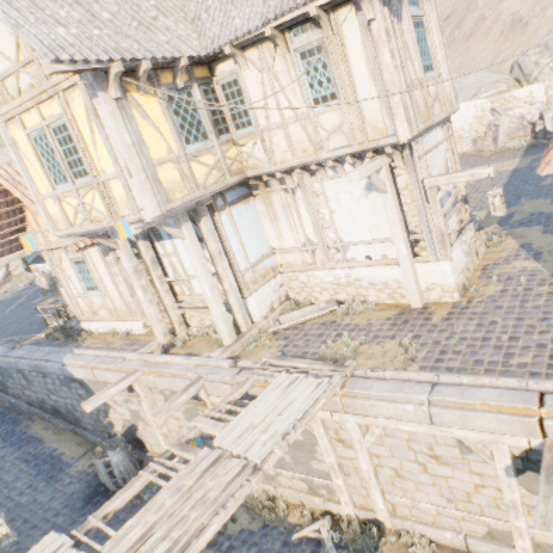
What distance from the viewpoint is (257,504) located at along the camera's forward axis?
11.5 meters

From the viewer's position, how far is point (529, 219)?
13111 mm

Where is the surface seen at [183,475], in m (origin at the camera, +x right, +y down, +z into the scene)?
(-1.44, 3.18, 7.91)

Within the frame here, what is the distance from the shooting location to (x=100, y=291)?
1623 cm

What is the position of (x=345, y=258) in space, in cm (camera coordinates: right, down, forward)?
(189, -50, 1181)

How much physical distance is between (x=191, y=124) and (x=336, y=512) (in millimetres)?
9325

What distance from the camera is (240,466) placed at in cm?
754

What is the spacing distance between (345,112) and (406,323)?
491 cm

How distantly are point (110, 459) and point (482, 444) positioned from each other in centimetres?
1079

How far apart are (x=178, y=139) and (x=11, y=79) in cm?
367

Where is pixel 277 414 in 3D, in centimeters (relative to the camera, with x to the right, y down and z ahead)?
(8, 245, 842)

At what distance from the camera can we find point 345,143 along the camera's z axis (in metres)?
9.62

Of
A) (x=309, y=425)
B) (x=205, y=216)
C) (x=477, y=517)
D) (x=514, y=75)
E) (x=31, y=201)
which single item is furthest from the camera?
(x=514, y=75)

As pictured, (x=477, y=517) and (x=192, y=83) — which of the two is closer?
(x=477, y=517)

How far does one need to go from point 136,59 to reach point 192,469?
297 inches

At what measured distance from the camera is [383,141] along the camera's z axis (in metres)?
9.01

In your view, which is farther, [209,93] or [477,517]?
[209,93]

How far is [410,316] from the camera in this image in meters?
10.4

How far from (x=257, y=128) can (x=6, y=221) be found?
982 cm

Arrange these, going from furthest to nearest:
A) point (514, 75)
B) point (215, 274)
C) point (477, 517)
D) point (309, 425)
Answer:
point (514, 75) > point (215, 274) > point (309, 425) > point (477, 517)

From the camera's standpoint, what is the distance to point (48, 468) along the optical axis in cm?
1619

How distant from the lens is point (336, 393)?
8.72 m
